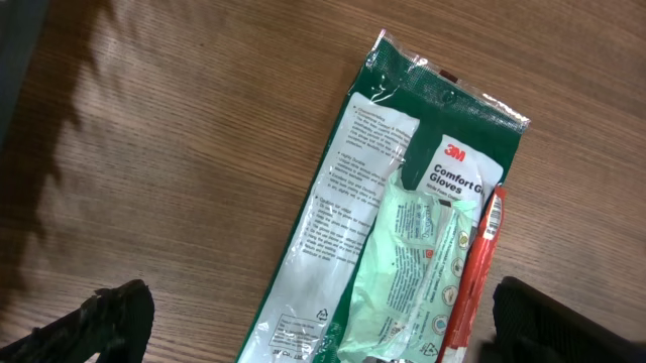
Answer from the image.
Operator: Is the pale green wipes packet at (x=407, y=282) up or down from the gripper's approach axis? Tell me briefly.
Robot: Move down.
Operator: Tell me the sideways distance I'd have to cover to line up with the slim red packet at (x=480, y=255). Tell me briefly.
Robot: My estimate is 114 millimeters right.
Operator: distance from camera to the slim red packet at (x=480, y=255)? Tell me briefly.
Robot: It's roughly 236 millimeters from the lens.
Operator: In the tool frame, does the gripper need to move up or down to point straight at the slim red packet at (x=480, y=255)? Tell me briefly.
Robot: Shift down.
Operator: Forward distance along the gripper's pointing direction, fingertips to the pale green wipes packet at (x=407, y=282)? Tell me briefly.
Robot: 82 millimeters more.
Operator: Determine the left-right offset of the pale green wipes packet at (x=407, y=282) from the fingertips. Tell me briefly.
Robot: Should be 51 millimeters right.
